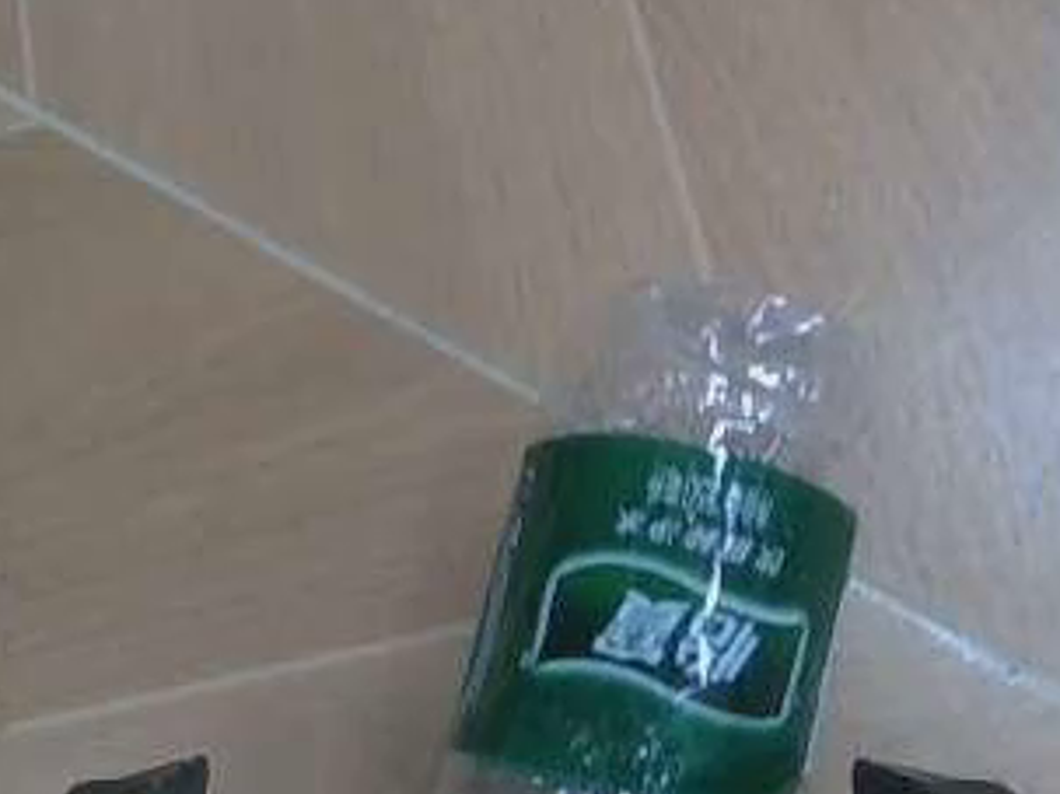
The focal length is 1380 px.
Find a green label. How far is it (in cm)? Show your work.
Position in the image: (673, 575)
Opposite edges: (618, 793), (703, 454)
Span in the image = sqrt((703 - 618)^2 + (793 - 454)^2) = 349 px
True span: about 5.4 cm
Distance from the camera = focal length * true span / span in the image = 1380 * 5.4 / 349 = 21.4 cm
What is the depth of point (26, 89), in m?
0.328
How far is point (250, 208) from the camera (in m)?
0.310
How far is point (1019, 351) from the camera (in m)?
0.275
